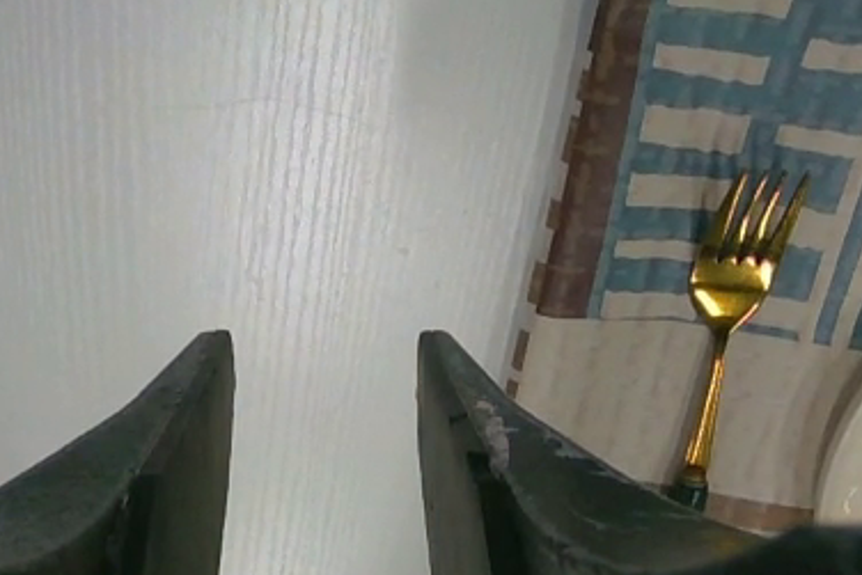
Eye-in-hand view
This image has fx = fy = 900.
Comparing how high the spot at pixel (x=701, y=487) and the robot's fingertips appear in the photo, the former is lower.
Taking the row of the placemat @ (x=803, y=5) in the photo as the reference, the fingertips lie below it.
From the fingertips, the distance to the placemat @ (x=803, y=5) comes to 17 cm.
